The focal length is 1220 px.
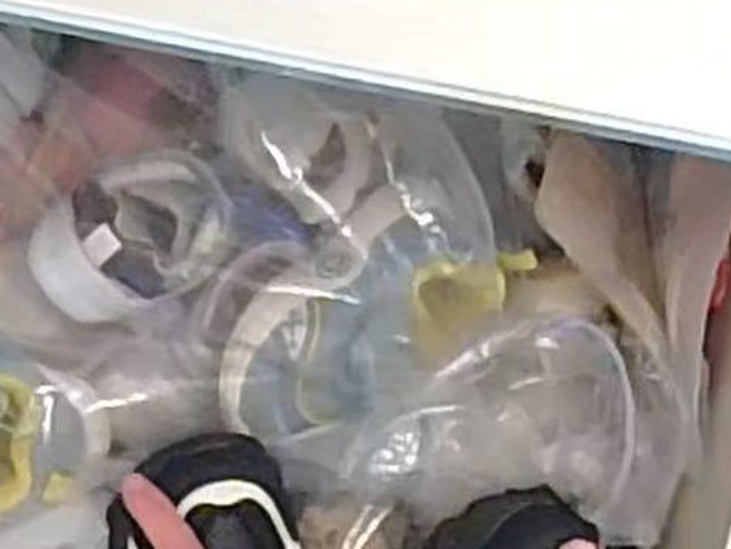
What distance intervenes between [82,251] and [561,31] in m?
0.330

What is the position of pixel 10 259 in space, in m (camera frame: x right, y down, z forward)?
(-0.162, -0.008, 0.541)

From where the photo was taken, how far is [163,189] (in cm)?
51.4

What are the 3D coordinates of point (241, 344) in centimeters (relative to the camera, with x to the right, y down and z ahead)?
(-5.3, 3.0, 52.0)

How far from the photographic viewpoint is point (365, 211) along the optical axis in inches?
20.97

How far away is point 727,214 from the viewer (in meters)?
0.528

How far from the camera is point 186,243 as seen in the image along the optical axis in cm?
51.4

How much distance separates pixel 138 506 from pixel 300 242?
141mm

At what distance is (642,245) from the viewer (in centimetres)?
59.9

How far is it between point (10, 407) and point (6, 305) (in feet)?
0.217

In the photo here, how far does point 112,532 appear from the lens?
502 millimetres

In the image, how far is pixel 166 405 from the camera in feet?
1.826

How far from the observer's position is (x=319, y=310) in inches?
20.42

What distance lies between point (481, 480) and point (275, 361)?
97 mm

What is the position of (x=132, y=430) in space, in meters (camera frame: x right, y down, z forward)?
(-0.107, 0.072, 0.550)

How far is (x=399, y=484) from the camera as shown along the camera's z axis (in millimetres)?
521
